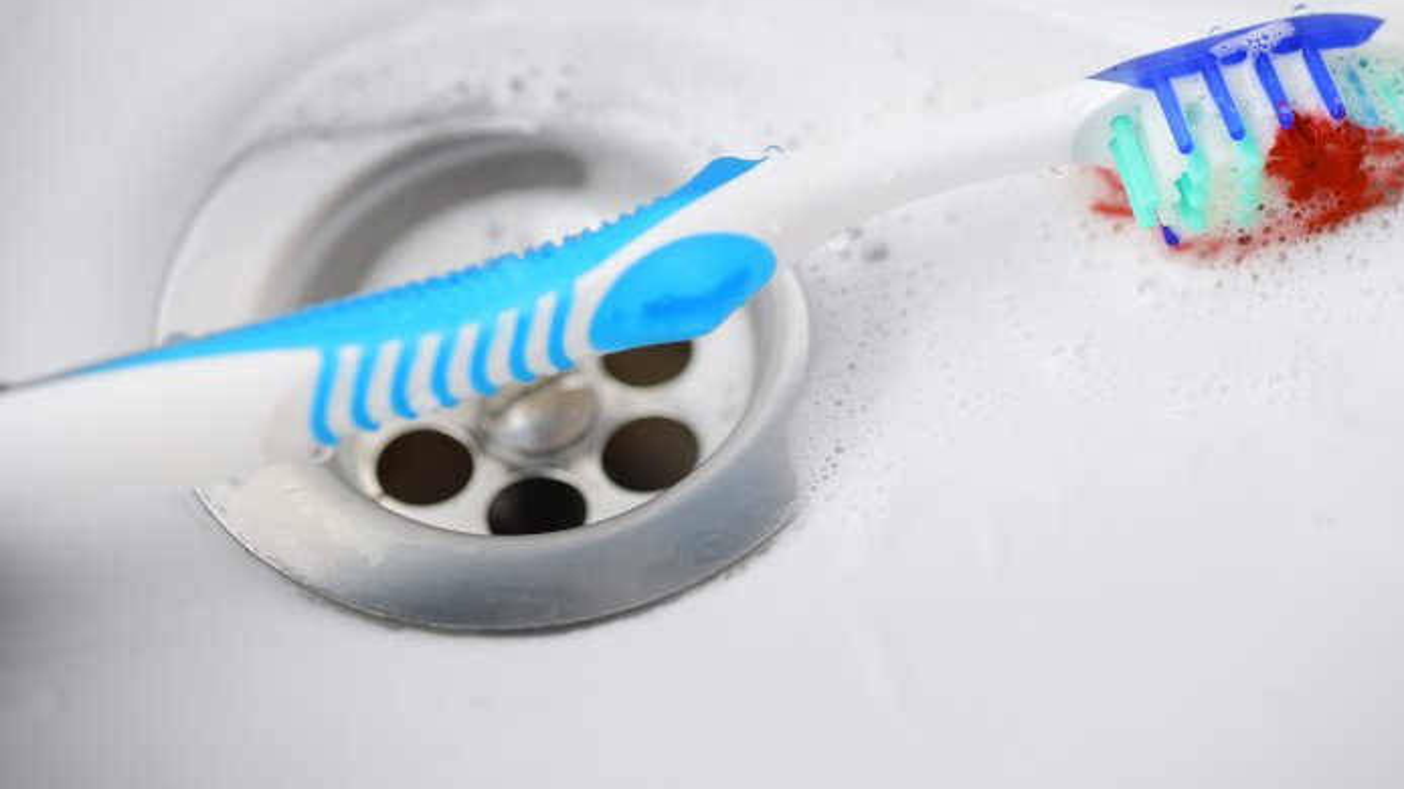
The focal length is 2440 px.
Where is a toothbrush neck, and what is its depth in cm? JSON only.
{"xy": [915, 162], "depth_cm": 22.6}
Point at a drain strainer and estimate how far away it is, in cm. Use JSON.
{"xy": [524, 448], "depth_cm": 23.8}
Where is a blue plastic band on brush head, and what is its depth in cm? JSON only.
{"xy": [1243, 51], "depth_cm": 22.5}
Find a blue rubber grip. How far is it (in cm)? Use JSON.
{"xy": [498, 298], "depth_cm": 21.2}
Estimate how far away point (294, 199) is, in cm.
24.1
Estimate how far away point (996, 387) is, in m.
0.227
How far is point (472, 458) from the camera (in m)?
0.239
